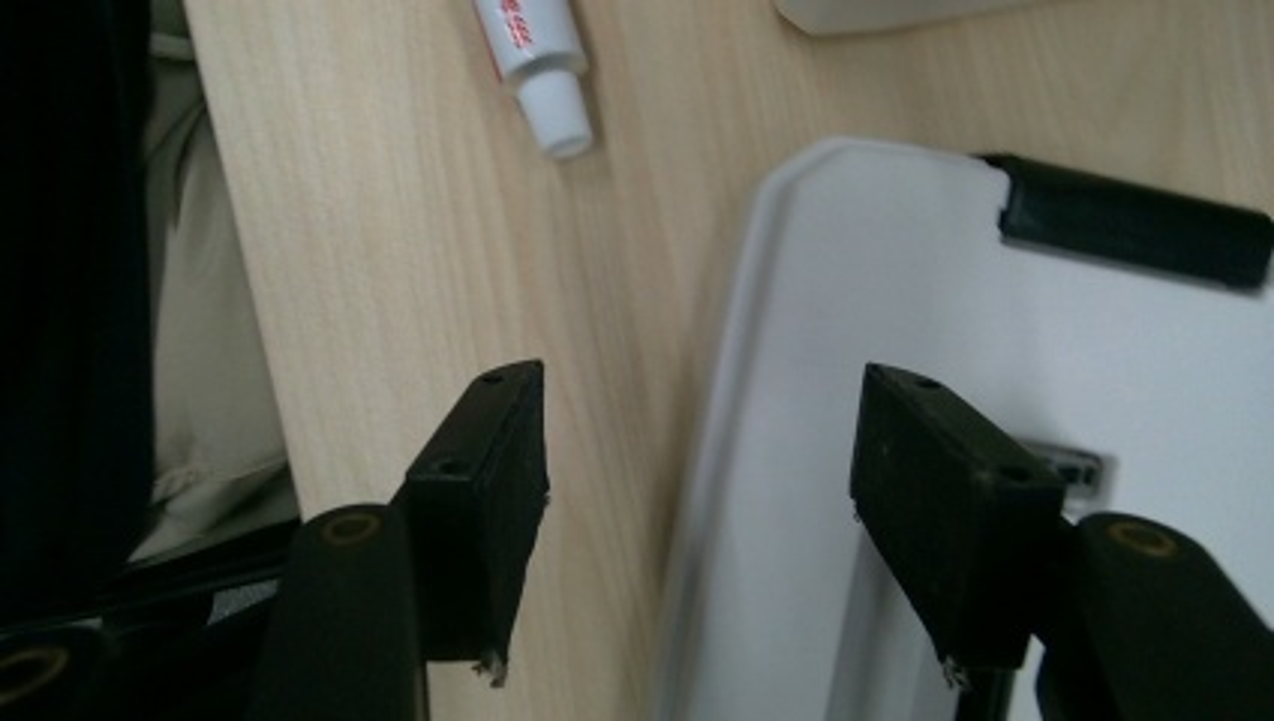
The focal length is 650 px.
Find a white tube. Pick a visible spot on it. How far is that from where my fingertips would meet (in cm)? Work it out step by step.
Where the fingertips would meet: pixel (687, 410), depth ≈ 11.2 cm
White tube: pixel (542, 40), depth ≈ 14.8 cm
Forward = object depth - fingertip depth = 14.8 - 11.2 = 3.6 cm
Right of the fingertips ≈ -3.0 cm
Down from the fingertips ≈ -8.2 cm
Straight-line distance = sqrt(forward^2 + right^2 + down^2) = sqrt(3.6^2 + (-3.0)^2 + (-8.2)^2) = 9.4 cm
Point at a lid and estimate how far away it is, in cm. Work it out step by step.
Pixel: (551, 97)
Edge pixels: (529, 122), (581, 105)
Size in the image = sqrt((581 - 529)^2 + (122 - 105)^2) = 55 px
True size ≈ 1.3 cm
Distance = focal length * true size / size in the image = 650 * 1.3 / 55 = 15.4 cm
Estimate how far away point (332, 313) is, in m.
0.167
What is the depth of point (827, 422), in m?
0.151
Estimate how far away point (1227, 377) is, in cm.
15.7
